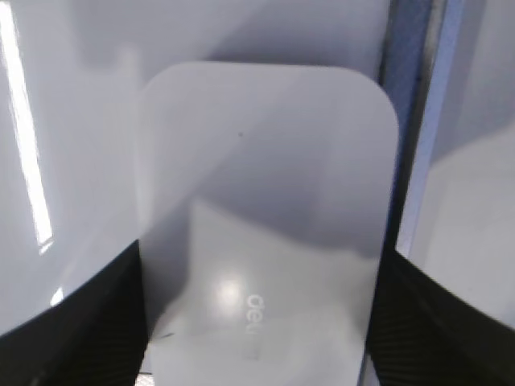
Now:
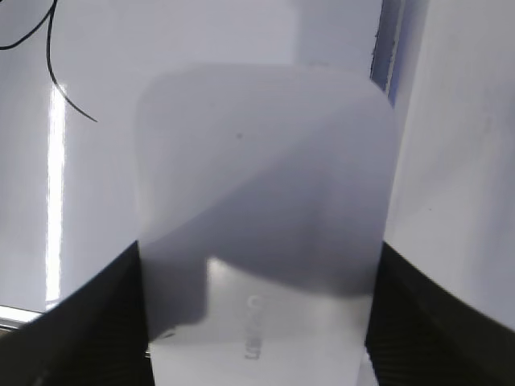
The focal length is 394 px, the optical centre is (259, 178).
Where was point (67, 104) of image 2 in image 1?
out of view
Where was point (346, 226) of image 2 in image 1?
moved
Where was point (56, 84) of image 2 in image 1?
out of view
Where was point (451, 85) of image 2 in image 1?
out of view
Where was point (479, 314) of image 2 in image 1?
on the gripper
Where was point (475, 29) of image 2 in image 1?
out of view
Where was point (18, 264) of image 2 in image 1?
out of view
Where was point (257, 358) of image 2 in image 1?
moved
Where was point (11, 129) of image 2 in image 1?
out of view
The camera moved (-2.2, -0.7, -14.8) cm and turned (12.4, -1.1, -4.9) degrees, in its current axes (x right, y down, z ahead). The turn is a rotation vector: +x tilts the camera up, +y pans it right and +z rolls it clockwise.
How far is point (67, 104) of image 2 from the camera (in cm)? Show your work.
Match in image 1: out of view, so can't triangulate
Estimated depth ≈ 27.7 cm
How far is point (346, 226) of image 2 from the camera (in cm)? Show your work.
Match in image 1: it moved, so can't triangulate
Estimated depth ≈ 9.8 cm
